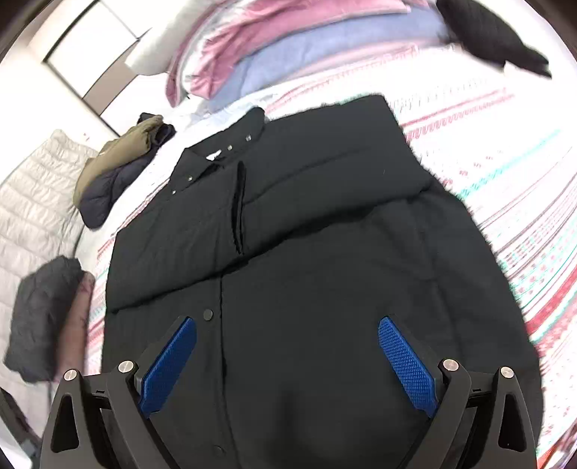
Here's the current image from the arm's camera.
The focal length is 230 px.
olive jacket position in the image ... 119,165
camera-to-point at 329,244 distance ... 23.0 cm
